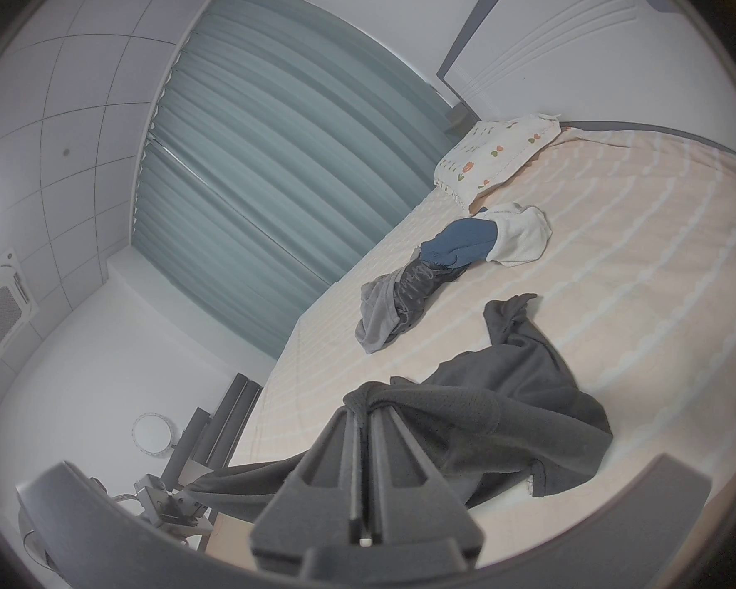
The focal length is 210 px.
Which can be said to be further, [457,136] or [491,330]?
[457,136]

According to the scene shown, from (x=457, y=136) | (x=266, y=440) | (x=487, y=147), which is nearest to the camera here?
(x=487, y=147)

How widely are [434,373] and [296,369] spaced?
84.3 centimetres

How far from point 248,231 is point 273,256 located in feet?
1.10

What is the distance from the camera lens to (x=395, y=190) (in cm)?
146.7

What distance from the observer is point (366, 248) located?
175.6 centimetres

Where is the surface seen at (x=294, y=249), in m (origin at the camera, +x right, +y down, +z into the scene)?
(-0.654, -0.398, 1.830)

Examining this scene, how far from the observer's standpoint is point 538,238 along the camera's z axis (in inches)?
12.82

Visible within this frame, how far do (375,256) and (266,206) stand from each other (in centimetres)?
110.7

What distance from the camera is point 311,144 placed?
131.8cm

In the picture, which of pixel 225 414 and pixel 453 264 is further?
pixel 225 414

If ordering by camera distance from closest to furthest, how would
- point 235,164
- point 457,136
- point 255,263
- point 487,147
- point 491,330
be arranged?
point 491,330 < point 487,147 < point 457,136 < point 235,164 < point 255,263

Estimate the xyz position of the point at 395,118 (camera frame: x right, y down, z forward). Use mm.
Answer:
(192, -1173, 1185)

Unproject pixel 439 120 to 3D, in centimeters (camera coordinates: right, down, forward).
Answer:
(48.8, -115.7, 116.3)

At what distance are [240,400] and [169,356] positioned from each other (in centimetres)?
109.7

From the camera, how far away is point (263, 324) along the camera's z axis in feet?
8.04

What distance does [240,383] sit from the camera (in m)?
2.35

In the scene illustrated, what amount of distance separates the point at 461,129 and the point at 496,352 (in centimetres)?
141.1

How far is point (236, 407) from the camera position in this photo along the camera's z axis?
213.8 centimetres

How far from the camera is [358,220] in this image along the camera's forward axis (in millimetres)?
1630

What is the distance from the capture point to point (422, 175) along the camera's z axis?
1.39 meters

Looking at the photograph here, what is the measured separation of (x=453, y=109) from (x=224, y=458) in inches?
143.40

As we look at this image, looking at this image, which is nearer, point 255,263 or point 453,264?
point 453,264
